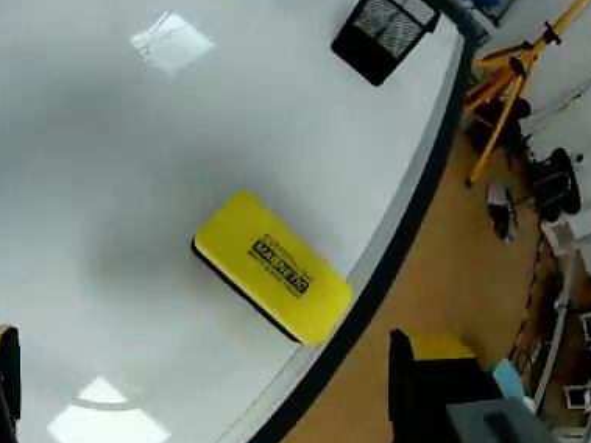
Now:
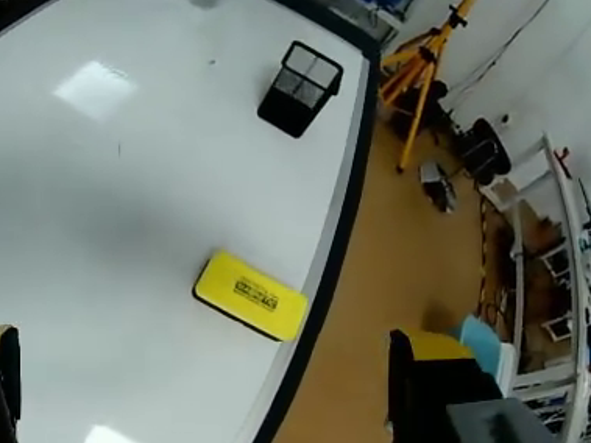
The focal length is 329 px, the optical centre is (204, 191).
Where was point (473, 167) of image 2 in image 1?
[541, 199]
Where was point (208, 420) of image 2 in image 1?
[166, 424]
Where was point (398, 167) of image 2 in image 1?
[467, 180]
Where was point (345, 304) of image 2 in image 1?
[383, 312]
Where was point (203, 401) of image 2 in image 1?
[167, 397]
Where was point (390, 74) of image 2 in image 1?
[475, 81]
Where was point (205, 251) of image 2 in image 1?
[226, 192]
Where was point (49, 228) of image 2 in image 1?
[36, 125]
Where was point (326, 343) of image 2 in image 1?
[353, 349]
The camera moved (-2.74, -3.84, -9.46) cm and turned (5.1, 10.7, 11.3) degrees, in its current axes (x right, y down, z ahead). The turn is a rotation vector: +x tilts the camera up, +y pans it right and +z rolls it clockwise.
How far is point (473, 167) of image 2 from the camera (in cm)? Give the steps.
Match in image 1: (541, 199)
Lens distortion: too large to triangulate
Estimated depth ≈ 133.0 cm
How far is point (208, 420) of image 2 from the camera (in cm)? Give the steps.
Match in image 1: (166, 424)
Lens distortion: too large to triangulate
Estimated depth ≈ 25.3 cm
